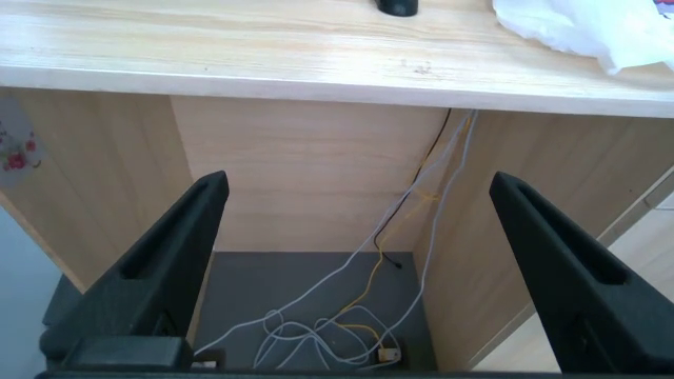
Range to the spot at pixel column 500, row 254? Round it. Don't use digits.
seventy-six centimetres
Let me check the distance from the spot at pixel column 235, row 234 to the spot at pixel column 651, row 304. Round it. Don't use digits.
one hundred nineteen centimetres
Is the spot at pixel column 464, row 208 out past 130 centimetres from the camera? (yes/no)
no
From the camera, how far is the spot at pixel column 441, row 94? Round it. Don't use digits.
twenty-eight centimetres
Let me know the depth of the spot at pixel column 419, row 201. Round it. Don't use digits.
one hundred eleven centimetres
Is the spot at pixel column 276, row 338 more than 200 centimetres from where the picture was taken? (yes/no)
no
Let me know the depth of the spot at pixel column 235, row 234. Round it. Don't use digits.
one hundred nineteen centimetres
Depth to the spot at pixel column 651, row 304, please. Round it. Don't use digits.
eight centimetres
